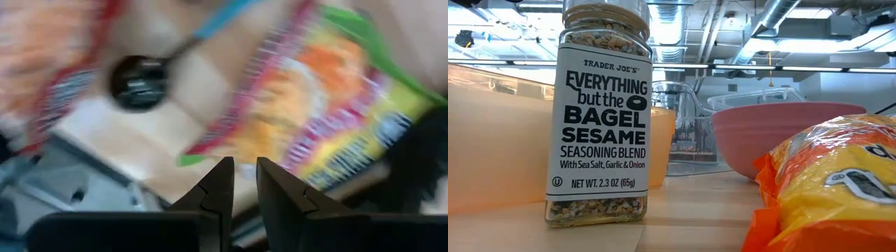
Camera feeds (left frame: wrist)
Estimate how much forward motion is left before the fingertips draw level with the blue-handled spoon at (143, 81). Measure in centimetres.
The blue-handled spoon at (143, 81) is 7.4 cm ahead.
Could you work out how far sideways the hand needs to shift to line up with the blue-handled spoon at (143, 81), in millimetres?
About 70 mm left, I think.
